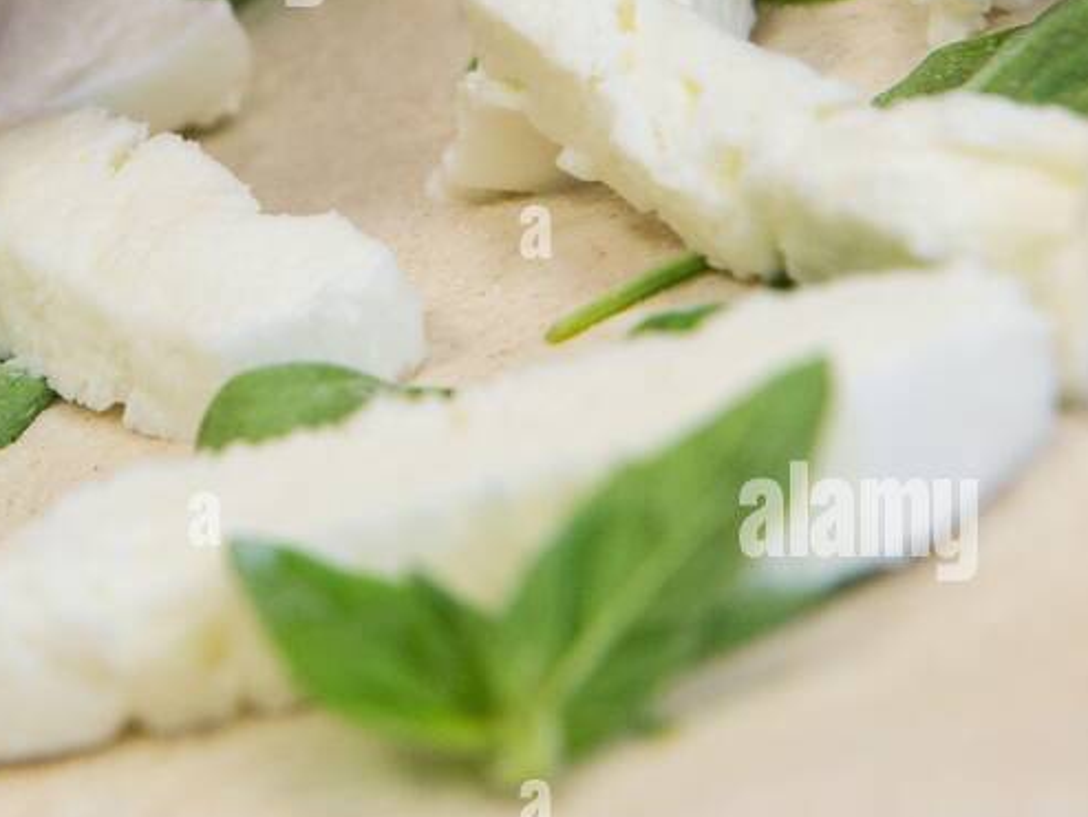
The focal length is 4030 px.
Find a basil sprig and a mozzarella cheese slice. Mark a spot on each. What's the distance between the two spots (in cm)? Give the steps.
Basil sprig: at (561, 606), depth ≈ 24.8 cm
Mozzarella cheese slice: at (416, 504), depth ≈ 25.6 cm
Offset in the image plane ≈ 1.0 cm
Depth offset = 25.6 − 24.8 = 0.8 cm
Total distance = √(offset in the image plane² + depth offset²) = √(1.0² + 0.8²) = 1.3 cm
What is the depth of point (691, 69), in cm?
29.8
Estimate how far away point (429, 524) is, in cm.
25.6
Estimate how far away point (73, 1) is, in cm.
35.3
